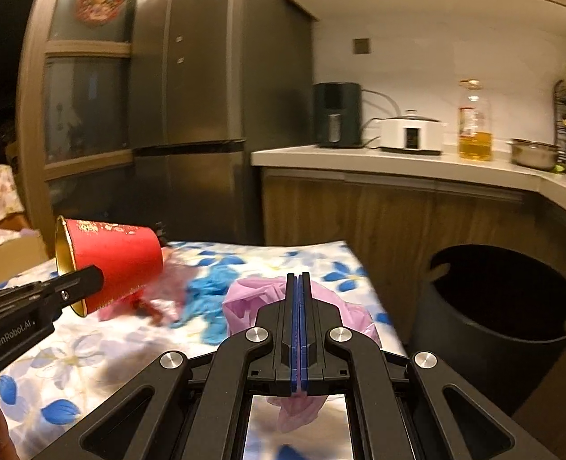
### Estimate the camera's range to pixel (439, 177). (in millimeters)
The camera is 680 mm from pixel (439, 177).

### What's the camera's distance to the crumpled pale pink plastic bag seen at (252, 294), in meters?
Looks like 0.143 m.

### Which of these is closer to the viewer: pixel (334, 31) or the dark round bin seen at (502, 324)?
That's the dark round bin seen at (502, 324).

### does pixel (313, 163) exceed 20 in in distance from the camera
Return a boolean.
True

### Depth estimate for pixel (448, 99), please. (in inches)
It's roughly 39.8 in from the lens.

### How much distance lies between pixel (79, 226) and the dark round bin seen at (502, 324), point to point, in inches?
I'd say 21.2 in.

